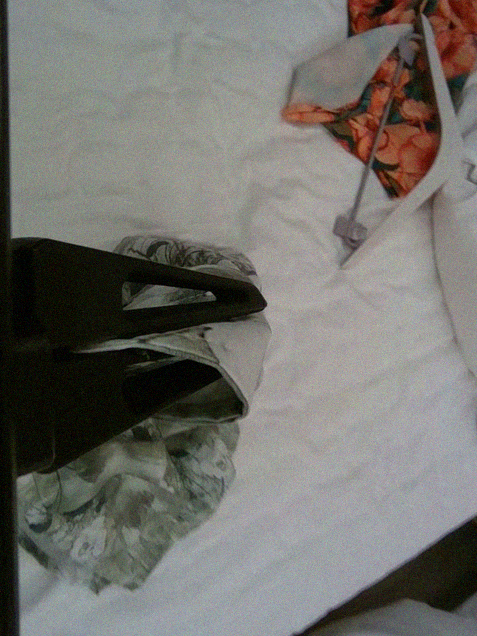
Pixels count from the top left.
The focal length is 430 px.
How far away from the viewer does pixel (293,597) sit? around 62.8 cm
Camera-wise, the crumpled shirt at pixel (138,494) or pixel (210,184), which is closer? the crumpled shirt at pixel (138,494)
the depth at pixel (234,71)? around 54.7 cm
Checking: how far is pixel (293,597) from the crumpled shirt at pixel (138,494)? around 35.0 cm
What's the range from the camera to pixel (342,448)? around 66.6 cm
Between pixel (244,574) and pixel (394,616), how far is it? around 66.9 cm
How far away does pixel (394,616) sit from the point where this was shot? around 103.7 cm
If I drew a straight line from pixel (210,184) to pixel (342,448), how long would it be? around 43.1 cm
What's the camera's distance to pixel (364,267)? around 68.0 cm
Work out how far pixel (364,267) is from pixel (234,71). around 34.8 cm
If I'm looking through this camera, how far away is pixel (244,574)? around 58.2 cm
